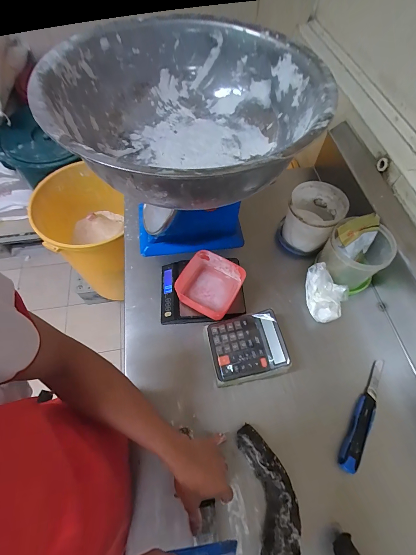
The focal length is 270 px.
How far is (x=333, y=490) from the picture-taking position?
0.488 metres

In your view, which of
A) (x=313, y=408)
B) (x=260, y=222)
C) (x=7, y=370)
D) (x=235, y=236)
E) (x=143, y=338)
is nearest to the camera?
(x=7, y=370)

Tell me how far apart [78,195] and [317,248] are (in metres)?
1.012

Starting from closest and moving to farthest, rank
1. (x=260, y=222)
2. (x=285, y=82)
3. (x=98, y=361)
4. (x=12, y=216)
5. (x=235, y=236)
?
(x=98, y=361) < (x=285, y=82) < (x=235, y=236) < (x=260, y=222) < (x=12, y=216)

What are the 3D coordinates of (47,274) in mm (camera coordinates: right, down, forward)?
(-1057, -18, 1758)

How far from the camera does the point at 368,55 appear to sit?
771mm

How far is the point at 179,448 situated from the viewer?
16.24 inches

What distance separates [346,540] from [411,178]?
71.2cm

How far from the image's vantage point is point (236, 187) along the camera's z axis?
0.363 meters

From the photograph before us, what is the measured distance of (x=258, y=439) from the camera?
1.622 ft

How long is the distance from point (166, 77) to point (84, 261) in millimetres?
743

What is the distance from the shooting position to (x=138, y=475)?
1.668ft

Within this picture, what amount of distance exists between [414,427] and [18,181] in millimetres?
1827

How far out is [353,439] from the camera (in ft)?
1.695

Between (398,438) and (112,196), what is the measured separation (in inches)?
50.04

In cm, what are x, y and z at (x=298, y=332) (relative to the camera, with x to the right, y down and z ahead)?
(22.0, 13.3, 64.7)

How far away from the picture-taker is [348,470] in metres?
0.499

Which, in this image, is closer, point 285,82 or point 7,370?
point 7,370

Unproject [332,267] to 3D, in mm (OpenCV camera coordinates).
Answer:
(305, -24, 653)

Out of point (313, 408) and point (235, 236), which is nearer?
point (313, 408)

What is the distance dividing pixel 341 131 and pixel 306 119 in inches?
17.78

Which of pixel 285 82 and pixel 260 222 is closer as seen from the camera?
pixel 285 82

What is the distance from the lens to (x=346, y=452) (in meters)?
0.508
